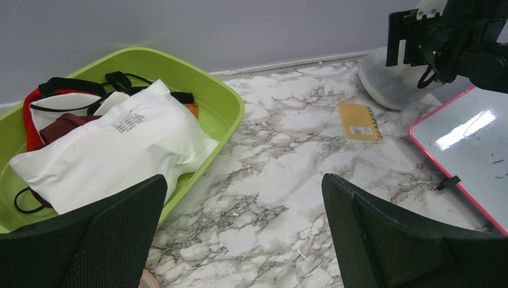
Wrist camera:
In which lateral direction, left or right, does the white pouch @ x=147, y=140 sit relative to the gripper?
Left

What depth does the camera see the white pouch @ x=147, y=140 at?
364 mm

